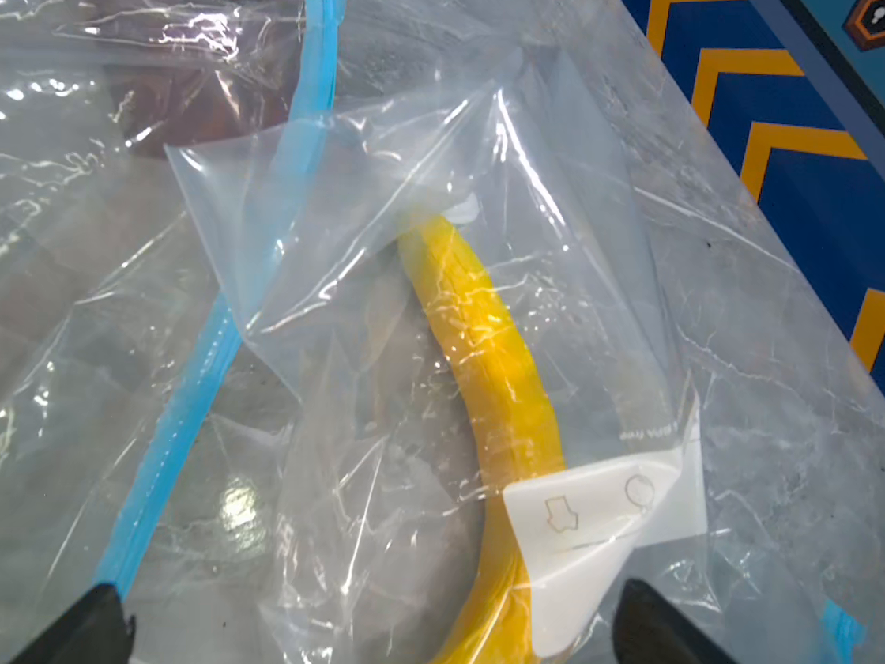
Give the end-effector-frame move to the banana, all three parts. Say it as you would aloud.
right by four centimetres, down by nine centimetres and forward by five centimetres
